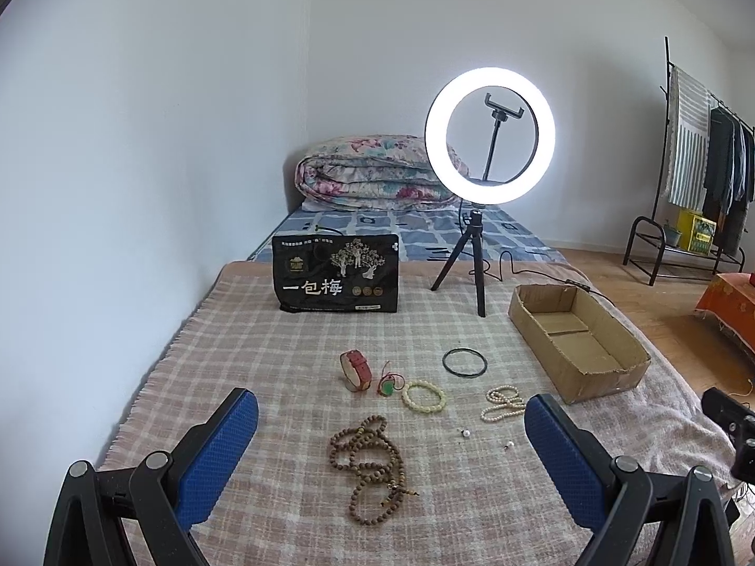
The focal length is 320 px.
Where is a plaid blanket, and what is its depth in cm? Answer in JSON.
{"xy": [487, 541], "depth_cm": 24.5}
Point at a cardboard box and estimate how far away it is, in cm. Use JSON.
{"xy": [591, 357], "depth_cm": 48.1}
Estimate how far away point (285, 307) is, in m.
0.615
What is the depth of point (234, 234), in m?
0.804
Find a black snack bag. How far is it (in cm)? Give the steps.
Position in the image: (318, 272)
Edges: (273, 273), (398, 273)
Size in pixels = 398 − 273 = 125 px
Real size ≈ 23.4 cm
Depth = focal length × real size / size in pixels = 320 × 23.4 / 125 = 59.9 cm
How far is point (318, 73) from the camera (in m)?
1.434
